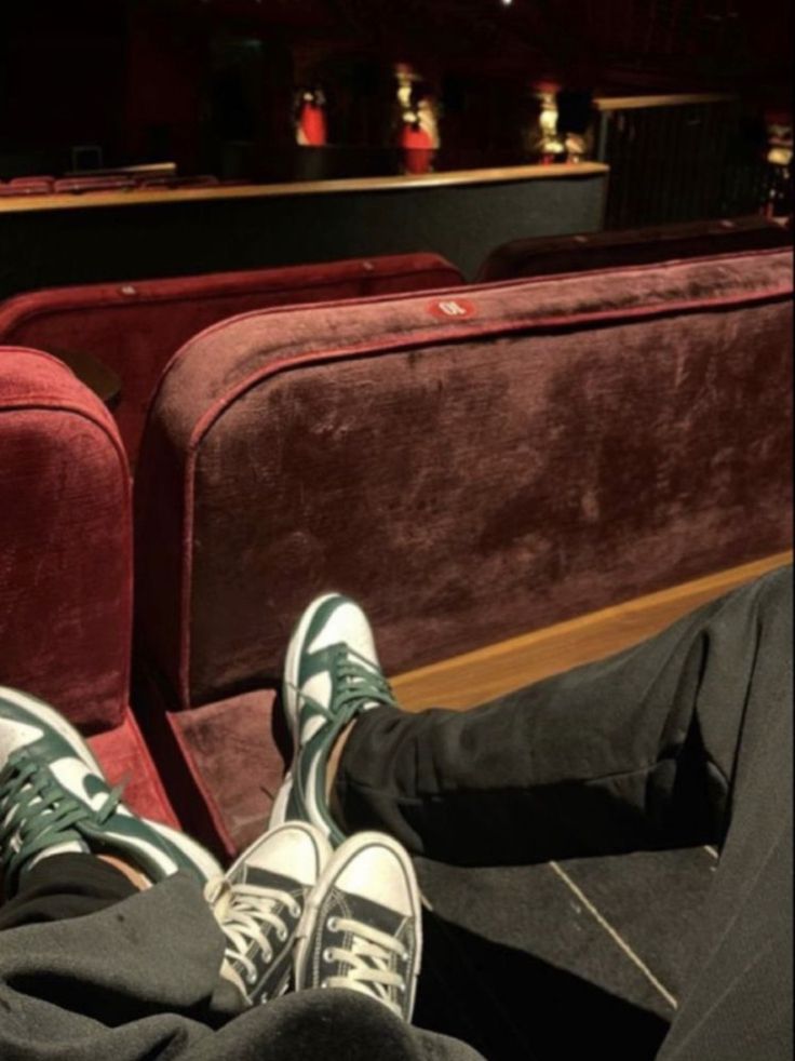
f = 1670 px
Input: What's the actual width across the dark panel sneaker @ (324, 701)?
Options: 0.08 meters | 0.26 meters | 0.17 meters | 0.12 meters
Output: 0.12 meters
Input: The dark panel sneaker @ (324, 701) is how far from the camera?
Options: 2.89 meters | 1.75 meters
Output: 1.75 meters
